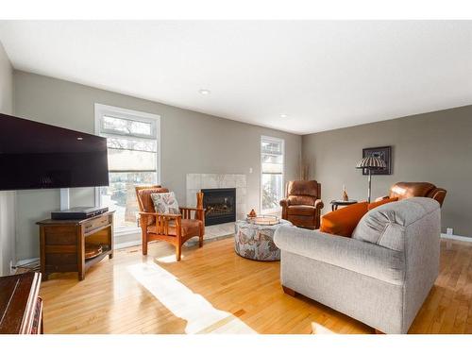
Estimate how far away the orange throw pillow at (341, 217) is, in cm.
176.7
